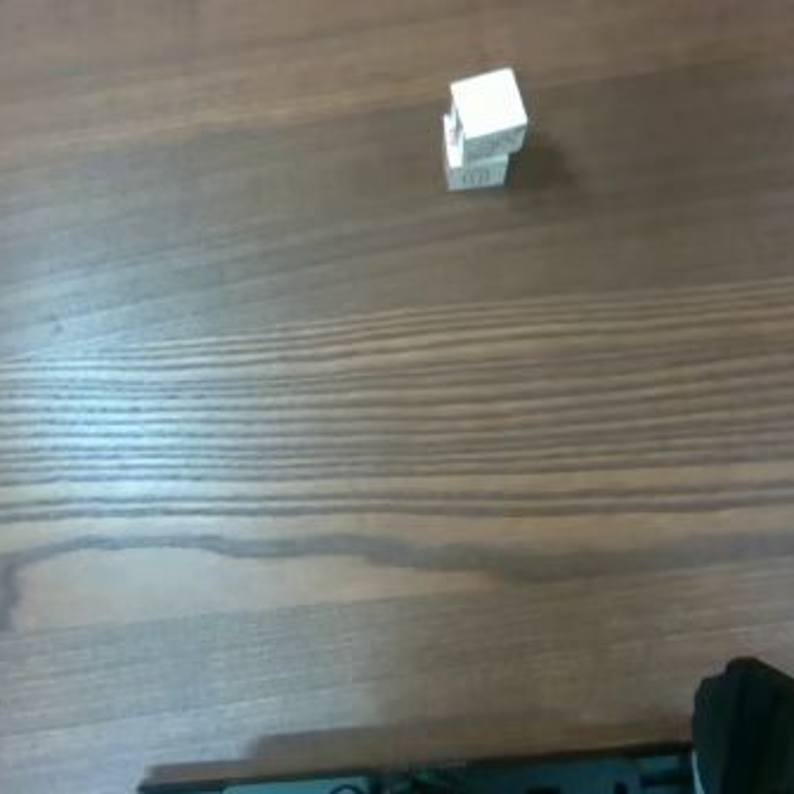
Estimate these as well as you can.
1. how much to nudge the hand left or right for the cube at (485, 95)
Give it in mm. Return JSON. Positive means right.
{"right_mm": 63}
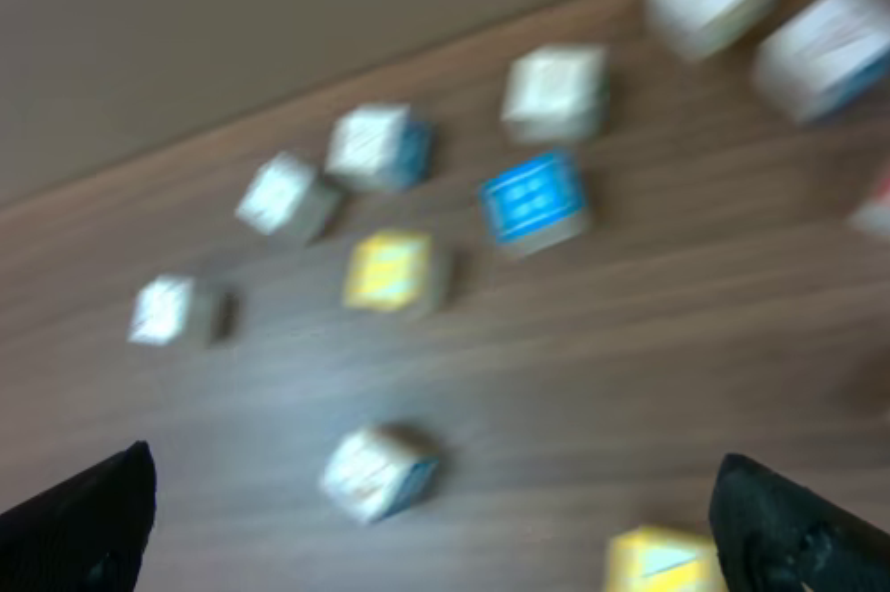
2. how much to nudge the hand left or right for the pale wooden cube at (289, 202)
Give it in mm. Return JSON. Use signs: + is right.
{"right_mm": -76}
